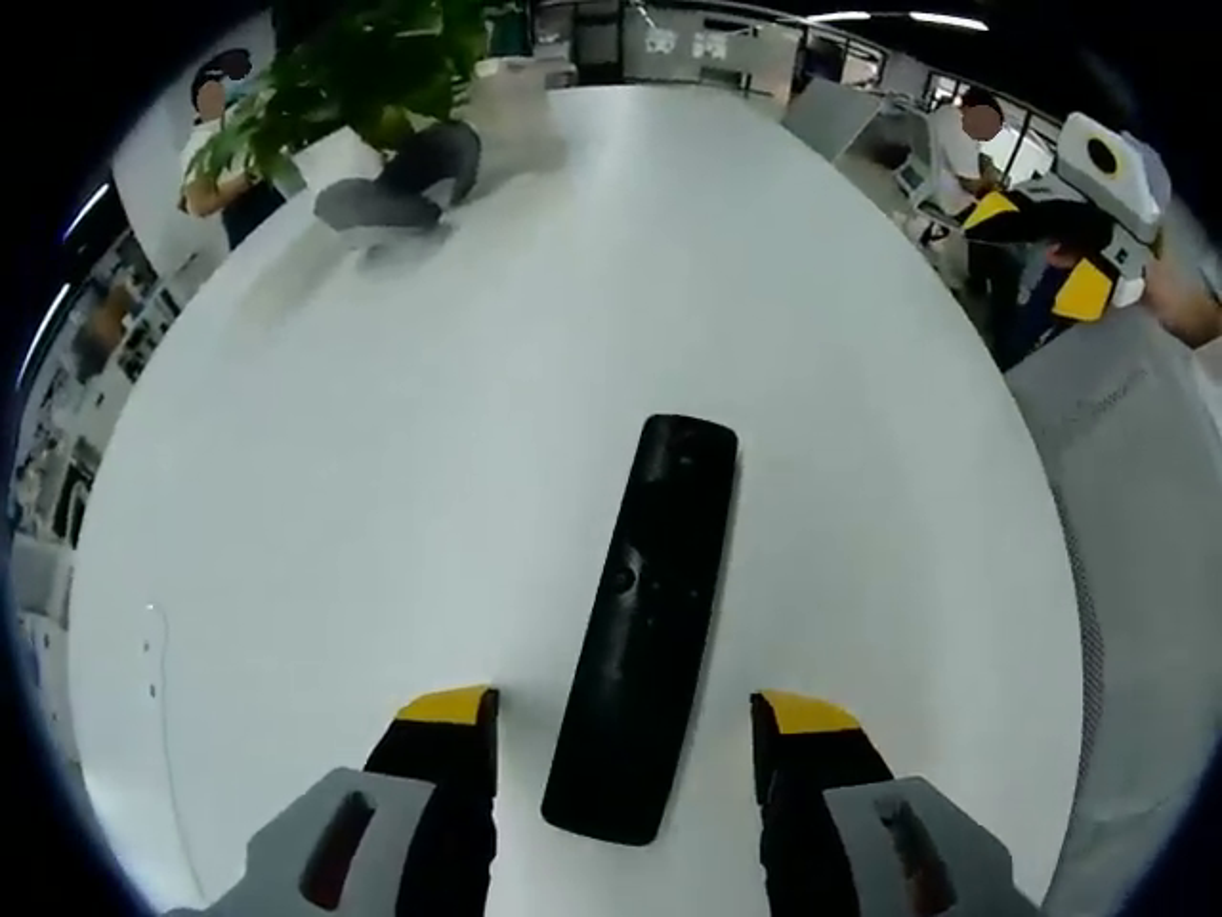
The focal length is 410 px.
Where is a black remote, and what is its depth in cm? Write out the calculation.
Position in the image: (642, 650)
Endpoints: (591, 614), (706, 643)
Apparent span = √((706 - 591)² + (643 - 614)²) = 119 px
Physical span ≈ 3.8 cm
Distance from the camera = focal length × physical span / apparent span = 410 × 3.8 / 119 = 13.1 cm
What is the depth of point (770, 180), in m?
0.313
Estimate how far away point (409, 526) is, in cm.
15.1
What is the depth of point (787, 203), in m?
0.285
